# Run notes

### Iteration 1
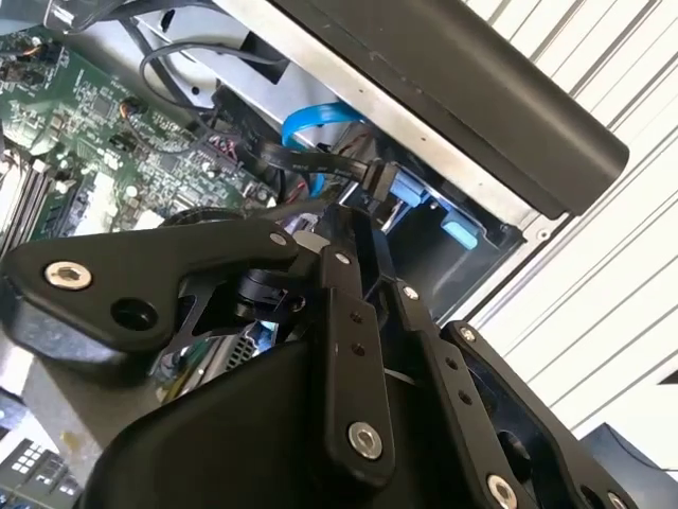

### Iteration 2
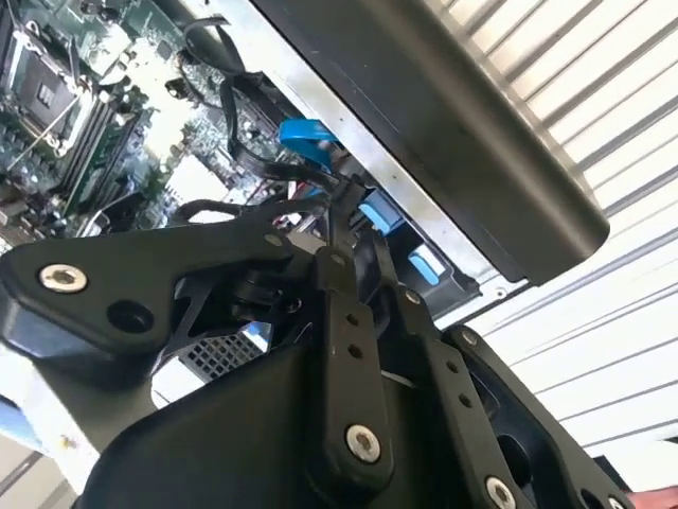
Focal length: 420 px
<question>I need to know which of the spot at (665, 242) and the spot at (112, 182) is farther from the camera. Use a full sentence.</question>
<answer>For the spot at (665, 242) versus the spot at (112, 182), the deeper object is the spot at (112, 182).</answer>
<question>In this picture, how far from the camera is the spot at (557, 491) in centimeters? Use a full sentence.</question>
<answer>Seen from the camera, the spot at (557, 491) lies at a depth of 8.1cm.</answer>
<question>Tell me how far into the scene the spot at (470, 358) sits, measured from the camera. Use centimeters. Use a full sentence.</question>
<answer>In this image, the depth of the spot at (470, 358) is roughly 11.0cm.</answer>
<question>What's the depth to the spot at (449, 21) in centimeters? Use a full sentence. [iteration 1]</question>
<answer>Along the camera's viewing axis, the spot at (449, 21) is 14.2cm out.</answer>
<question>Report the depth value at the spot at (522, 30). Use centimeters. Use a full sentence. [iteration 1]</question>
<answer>Looking through the camera, the spot at (522, 30) is about 27.4cm away.</answer>
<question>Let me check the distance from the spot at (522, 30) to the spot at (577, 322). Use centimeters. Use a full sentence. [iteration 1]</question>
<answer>The vector from the spot at (522, 30) to the spot at (577, 322) has a length of 24.1cm.</answer>
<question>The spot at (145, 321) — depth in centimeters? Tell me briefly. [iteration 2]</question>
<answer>The spot at (145, 321) lies at roughly 7.4cm from the camera.</answer>
